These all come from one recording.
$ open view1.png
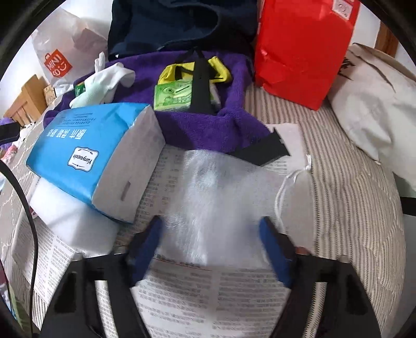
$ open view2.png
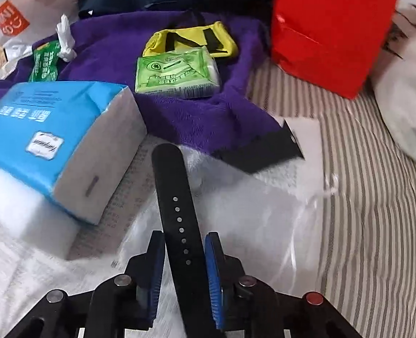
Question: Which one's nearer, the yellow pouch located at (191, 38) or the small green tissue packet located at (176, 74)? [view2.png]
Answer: small green tissue packet

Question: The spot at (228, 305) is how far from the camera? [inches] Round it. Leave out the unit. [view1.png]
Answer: 3

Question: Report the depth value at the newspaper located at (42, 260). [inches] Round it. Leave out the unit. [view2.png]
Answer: 5

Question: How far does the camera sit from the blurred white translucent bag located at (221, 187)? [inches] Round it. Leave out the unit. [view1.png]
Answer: 5

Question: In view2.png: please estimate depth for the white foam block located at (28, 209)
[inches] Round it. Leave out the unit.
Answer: 3

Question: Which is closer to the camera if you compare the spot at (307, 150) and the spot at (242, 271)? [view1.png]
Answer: spot at (242, 271)

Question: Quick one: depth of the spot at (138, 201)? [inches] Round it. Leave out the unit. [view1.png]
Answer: 5

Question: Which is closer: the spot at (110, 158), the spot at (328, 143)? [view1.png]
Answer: spot at (110, 158)

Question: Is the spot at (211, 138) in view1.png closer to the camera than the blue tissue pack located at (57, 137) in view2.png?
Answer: nope

